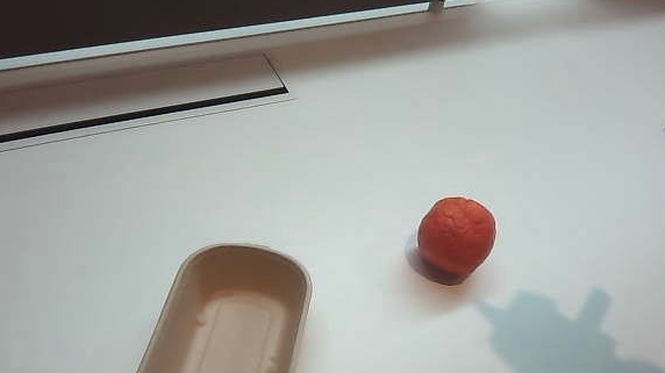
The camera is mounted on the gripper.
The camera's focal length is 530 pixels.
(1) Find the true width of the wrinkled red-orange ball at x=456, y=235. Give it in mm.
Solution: 67 mm or so.
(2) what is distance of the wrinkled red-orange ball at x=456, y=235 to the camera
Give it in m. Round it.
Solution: Estimated at 0.49 m.
